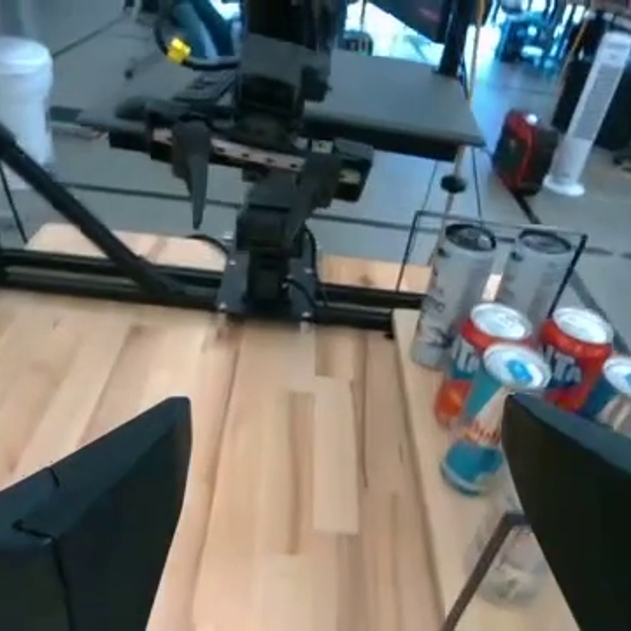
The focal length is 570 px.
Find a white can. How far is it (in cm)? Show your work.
Position in the image: (540, 256)
Edges: (506, 261), (561, 285)
Span in the image = sqrt((561 - 506)**2 + (285 - 261)**2) = 60 px
Physical span ~ 5.9 cm
Distance = focal length * physical span / span in the image = 570 * 5.9 / 60 = 56.0 cm
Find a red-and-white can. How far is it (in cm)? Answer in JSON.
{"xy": [575, 333], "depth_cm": 50.9}
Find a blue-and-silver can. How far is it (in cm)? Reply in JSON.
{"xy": [630, 395], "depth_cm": 43.1}
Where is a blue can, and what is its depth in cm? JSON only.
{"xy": [512, 374], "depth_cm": 43.2}
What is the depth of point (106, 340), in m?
0.680
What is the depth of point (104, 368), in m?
0.641
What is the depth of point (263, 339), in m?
0.718
